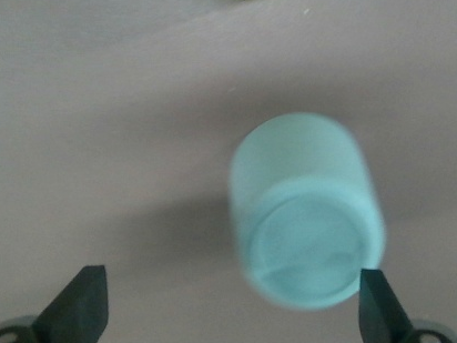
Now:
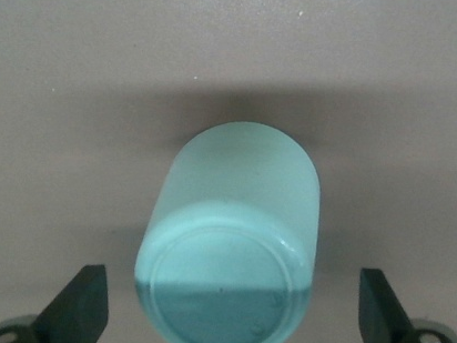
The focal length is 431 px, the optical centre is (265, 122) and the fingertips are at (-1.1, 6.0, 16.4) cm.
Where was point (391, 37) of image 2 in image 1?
[387, 10]
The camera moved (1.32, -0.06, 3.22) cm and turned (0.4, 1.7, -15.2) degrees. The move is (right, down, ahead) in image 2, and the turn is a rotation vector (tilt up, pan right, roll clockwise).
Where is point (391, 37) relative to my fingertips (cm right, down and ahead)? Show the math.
Same point in image 1: (387, 10)
Lens distortion: small
Corrected for the turn = (387, 10) rotated by (-0.4, -1.7, 15.2) degrees = (398, 48)
Parallax in y = 48 - 37 = 11 px
Pixels from centre = 48 - 122 = -74 px
Depth = (focal length * move down - pixels from centre * move ahead) / parallax = (431 * (-0.06) - (-74) * 3.22) / 11 = (-25.86 - (-238.28)) / 11 = 212.42 / 11 = 19.3 cm
Right of the camera = (x - centre x) * depth / focal length = (391 - 265) * 19.3 / 431 = 5.6 cm
Down from the camera = (y - centre y) * depth / focal length = (37 - 122) * 19.3 / 431 = -3.8 cm
From the fingertips = (right, down, depth) - fingertips = (5.6, -3.8, 19.3) - (-1.1, 6.0, 16.4) = (6.7, -9.8, 2.9) cm
Between the fingers? no
